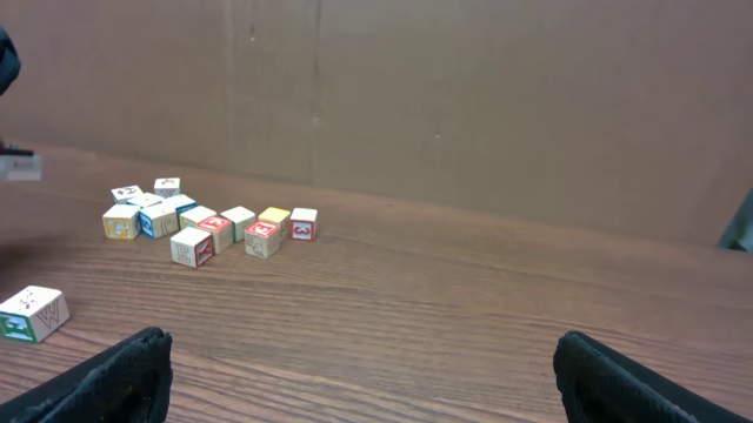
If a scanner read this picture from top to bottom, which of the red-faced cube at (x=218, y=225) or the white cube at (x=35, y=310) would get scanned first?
The red-faced cube
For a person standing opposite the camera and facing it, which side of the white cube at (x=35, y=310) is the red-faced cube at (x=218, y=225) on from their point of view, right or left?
Left
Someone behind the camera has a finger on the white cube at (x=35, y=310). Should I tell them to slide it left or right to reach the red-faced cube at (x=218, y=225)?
Right
